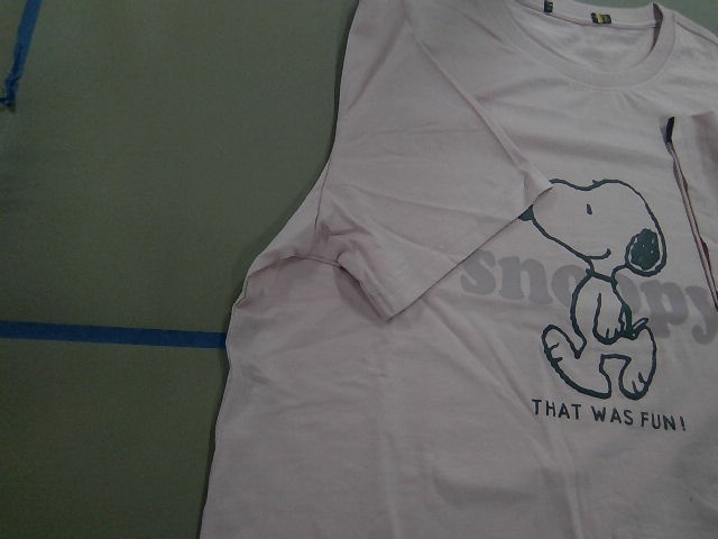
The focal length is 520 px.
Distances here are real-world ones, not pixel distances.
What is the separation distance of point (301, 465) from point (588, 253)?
25.4 centimetres

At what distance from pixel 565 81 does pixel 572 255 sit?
0.158 m

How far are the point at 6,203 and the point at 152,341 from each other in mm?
129

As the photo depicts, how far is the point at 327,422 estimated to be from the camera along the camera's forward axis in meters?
0.314

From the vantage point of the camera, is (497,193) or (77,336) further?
(497,193)

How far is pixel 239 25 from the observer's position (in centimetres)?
39.8

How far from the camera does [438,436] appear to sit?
32.4 cm

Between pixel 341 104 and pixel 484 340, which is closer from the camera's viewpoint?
pixel 484 340

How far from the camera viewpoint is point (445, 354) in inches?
13.47

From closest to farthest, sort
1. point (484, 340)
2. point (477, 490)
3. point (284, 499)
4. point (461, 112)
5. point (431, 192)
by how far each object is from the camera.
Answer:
1. point (284, 499)
2. point (477, 490)
3. point (484, 340)
4. point (431, 192)
5. point (461, 112)

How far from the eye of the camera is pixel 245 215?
351mm

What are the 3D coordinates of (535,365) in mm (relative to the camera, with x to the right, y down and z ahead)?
(118, 62, 351)

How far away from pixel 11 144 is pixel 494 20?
380mm

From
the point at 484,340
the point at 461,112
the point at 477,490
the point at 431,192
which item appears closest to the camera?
the point at 477,490

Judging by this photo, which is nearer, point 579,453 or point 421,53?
point 579,453

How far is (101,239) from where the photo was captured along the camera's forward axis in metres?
0.329

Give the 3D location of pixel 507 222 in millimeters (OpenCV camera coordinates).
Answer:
(109, -36, 383)

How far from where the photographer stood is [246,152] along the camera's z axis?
0.366 metres

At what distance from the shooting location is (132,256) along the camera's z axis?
1.078 feet

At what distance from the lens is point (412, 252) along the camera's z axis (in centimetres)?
35.9

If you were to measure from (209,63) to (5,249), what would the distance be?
0.187 meters

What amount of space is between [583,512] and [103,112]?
0.409 metres

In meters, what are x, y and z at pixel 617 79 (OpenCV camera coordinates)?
(0.222, -0.167, 0.448)
